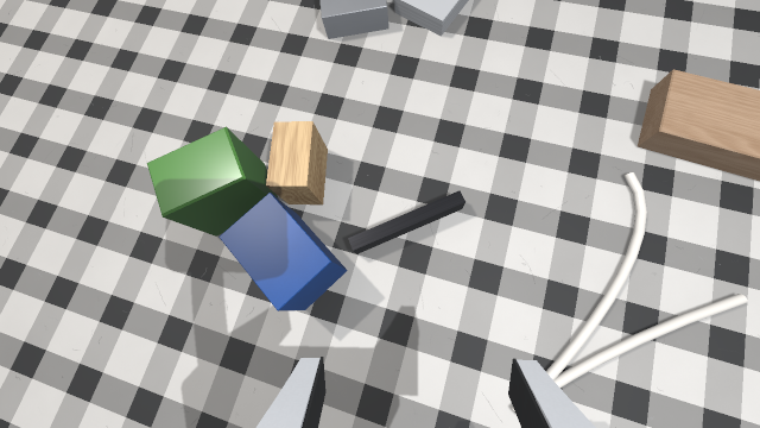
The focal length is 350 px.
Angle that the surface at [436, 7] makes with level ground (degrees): 0
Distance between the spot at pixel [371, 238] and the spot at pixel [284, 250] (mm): 61
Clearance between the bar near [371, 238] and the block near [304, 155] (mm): 38
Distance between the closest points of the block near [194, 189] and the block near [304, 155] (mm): 5
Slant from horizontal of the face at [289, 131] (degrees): 0
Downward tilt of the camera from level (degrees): 74
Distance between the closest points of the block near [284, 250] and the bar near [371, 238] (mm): 13
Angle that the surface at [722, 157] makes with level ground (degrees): 90
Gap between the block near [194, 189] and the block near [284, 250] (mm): 13
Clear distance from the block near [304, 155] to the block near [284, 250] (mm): 8
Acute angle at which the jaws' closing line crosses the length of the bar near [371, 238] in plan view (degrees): 23
